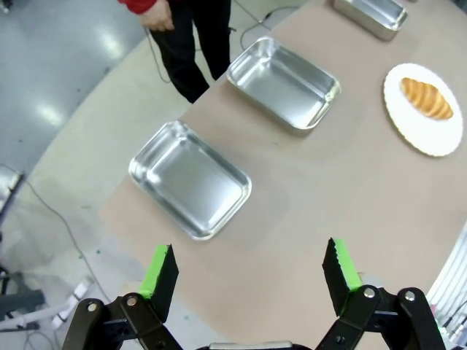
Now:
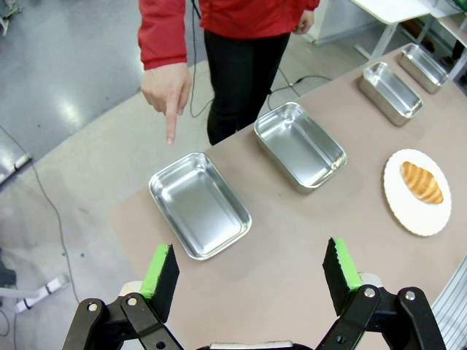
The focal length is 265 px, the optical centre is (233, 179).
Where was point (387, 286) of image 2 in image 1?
[413, 218]
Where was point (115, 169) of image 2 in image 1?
[106, 157]
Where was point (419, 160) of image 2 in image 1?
[418, 74]
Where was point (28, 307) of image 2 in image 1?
[63, 320]
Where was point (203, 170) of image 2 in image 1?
[185, 138]
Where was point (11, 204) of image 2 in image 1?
[17, 226]
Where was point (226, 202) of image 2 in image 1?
[218, 166]
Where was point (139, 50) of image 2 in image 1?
[96, 32]
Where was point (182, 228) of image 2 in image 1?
[179, 208]
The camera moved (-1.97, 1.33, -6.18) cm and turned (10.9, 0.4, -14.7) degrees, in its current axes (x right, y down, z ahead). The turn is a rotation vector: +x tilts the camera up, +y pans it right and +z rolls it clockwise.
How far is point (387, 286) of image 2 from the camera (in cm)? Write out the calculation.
Same point in image 1: (413, 218)
Lens distortion: too large to triangulate
Depth ≈ 45.5 cm
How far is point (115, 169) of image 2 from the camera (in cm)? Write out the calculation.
Same point in image 1: (106, 157)
Lens distortion: too large to triangulate
Depth ≈ 153.2 cm
